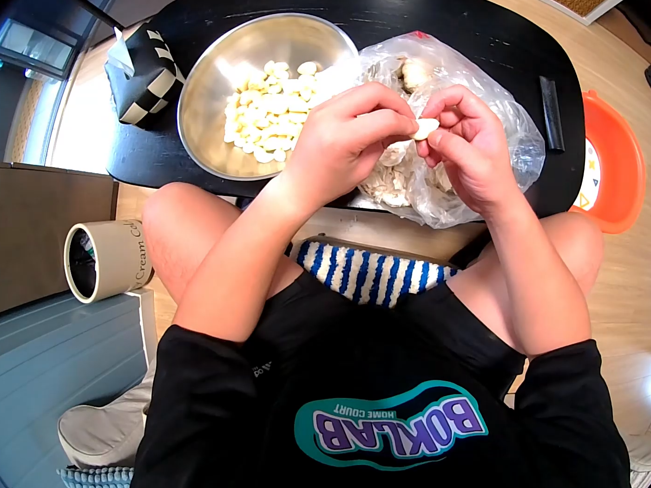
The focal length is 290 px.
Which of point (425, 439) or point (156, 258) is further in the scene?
point (156, 258)

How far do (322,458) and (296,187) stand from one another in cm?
22.8

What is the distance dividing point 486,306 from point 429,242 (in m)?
0.446

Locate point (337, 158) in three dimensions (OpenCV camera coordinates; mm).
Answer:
(8, -63, 206)

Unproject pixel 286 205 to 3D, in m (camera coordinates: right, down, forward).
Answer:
(-0.035, -0.034, 0.252)

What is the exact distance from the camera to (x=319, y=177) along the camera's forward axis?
0.225 meters

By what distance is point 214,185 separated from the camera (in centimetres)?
43.6

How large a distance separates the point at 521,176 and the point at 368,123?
0.266 meters

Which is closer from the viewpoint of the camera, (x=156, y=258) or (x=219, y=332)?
(x=219, y=332)

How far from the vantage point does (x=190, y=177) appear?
16.87 inches

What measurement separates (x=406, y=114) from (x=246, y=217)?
0.174 m

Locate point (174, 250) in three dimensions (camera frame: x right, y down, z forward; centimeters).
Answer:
(-19.1, 0.5, 32.3)

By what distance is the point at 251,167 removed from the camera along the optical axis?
430 mm

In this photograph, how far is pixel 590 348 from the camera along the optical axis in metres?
0.213

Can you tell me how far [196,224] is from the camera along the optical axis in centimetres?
32.5

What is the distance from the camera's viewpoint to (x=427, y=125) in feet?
0.727

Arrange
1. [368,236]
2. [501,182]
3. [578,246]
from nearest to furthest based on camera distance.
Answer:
[501,182]
[578,246]
[368,236]

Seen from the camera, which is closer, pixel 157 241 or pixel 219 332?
pixel 219 332

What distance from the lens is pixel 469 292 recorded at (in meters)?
0.385

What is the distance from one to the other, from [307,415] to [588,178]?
865mm

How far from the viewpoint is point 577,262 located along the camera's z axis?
26.5cm

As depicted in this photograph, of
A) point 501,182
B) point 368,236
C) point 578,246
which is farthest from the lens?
point 368,236

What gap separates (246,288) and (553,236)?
1.250ft
